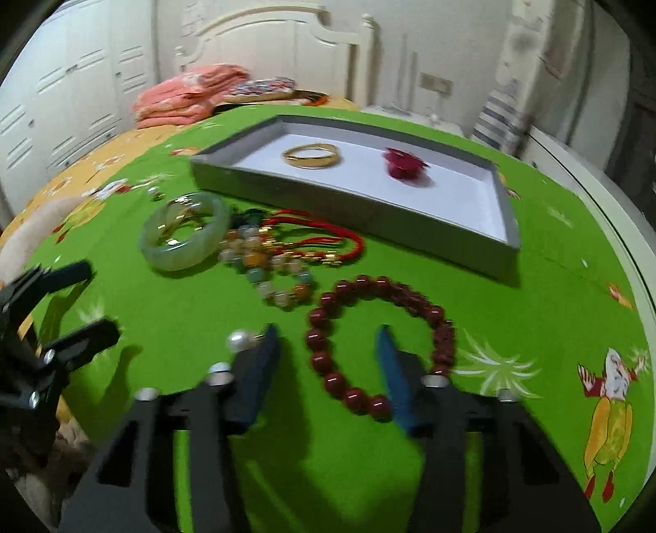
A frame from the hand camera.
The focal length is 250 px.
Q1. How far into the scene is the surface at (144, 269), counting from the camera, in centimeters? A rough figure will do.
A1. 15 centimeters

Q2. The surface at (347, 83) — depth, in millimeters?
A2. 1107 millimeters

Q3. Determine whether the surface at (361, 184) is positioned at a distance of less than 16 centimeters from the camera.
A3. Nope

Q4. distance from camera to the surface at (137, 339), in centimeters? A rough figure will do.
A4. 12 centimeters

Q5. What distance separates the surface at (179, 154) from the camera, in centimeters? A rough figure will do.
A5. 29 centimeters

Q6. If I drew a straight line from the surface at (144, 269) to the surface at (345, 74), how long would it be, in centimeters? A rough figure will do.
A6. 142 centimeters

